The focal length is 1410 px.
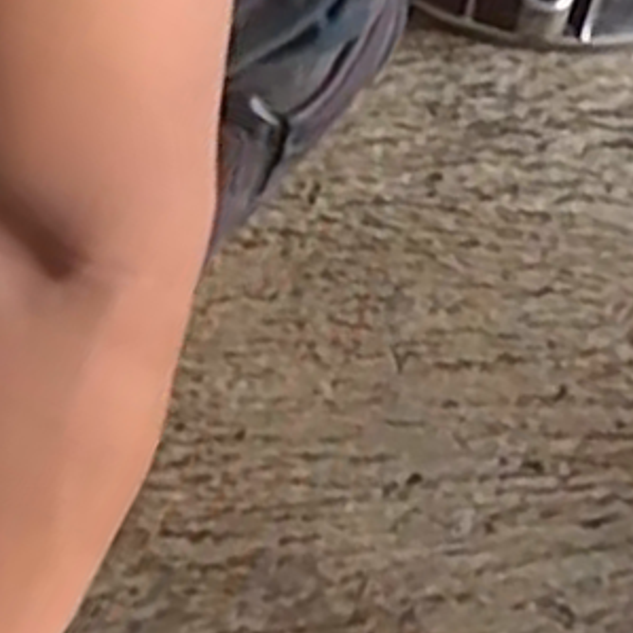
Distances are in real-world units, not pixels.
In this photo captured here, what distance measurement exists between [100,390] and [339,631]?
0.816ft

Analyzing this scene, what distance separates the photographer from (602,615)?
608mm

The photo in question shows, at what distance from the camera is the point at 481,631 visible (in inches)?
23.76

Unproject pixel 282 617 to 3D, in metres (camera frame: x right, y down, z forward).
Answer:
(-0.014, 0.127, 0.602)

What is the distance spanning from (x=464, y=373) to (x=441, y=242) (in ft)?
0.207

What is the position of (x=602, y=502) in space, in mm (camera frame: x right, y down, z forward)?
(125, 81, 622)

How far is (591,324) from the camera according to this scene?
25.33 inches

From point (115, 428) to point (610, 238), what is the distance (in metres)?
0.326

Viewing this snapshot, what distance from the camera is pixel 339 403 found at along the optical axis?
0.630m

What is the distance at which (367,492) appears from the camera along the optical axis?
0.617 m

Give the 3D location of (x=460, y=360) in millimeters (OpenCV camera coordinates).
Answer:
(65, 20, 637)

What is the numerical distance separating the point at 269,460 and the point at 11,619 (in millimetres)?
213

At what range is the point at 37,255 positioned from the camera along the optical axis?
1.203ft

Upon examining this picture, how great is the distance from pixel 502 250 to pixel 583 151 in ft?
0.210

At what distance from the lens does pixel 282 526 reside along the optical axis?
613mm

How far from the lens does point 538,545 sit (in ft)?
2.023

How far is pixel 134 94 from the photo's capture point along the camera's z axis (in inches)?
12.88

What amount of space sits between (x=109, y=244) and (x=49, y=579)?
0.116 meters
